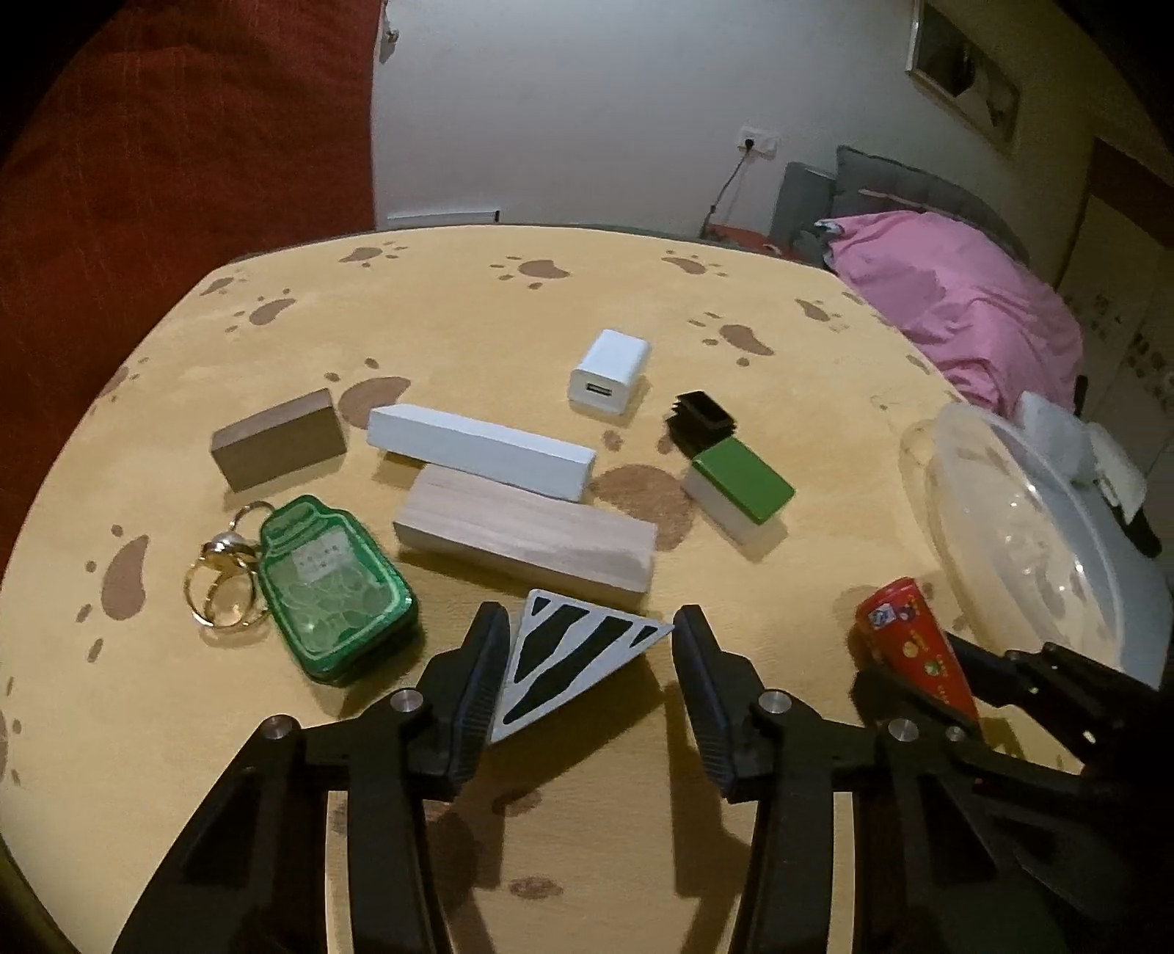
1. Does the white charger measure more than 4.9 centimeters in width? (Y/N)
N
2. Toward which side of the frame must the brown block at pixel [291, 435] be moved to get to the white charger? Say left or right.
Right
